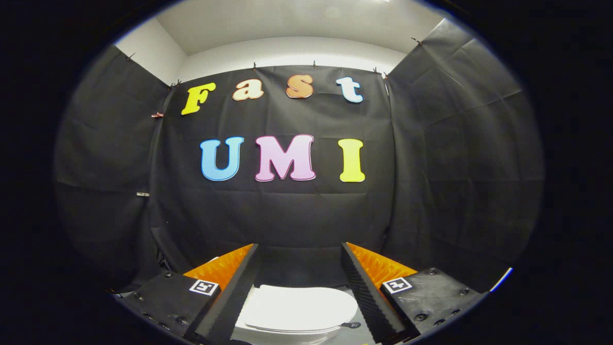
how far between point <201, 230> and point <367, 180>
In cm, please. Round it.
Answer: About 117 cm
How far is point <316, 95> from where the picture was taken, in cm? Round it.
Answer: About 115 cm
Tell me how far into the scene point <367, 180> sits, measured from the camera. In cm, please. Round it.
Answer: About 102 cm
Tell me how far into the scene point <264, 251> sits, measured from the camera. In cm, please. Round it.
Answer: About 91 cm
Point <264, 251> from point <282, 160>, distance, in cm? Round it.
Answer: About 65 cm
